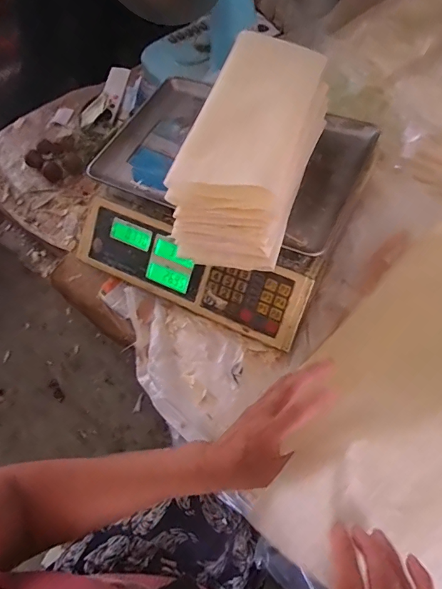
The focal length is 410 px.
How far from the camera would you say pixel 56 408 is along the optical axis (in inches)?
39.55

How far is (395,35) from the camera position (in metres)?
0.612

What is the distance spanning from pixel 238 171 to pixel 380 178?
12.06 inches

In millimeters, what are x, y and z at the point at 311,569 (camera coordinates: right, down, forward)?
(70, 214, 322)

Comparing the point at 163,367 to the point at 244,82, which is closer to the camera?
the point at 244,82

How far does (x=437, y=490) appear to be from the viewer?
373mm

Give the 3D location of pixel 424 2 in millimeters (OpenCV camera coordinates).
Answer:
(315, -454, 638)

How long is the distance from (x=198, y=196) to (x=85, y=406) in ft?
2.503

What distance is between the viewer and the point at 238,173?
40.2 cm

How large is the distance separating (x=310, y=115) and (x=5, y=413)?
94.5 centimetres

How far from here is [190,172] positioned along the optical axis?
1.362 ft

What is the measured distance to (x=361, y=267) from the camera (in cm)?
55.7

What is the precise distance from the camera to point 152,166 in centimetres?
56.4

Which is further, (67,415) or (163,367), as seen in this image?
(67,415)

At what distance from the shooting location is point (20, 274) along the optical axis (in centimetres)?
119.4

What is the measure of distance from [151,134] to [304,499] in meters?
0.506

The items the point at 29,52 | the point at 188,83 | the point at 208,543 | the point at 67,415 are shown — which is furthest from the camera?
the point at 29,52

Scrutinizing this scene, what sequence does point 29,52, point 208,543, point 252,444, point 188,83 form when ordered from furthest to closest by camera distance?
point 29,52 → point 188,83 → point 208,543 → point 252,444

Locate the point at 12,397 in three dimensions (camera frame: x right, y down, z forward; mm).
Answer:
(-506, 250, 1008)

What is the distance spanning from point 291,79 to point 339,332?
11.78 inches

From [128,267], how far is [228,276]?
0.481 ft

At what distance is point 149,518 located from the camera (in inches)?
20.45
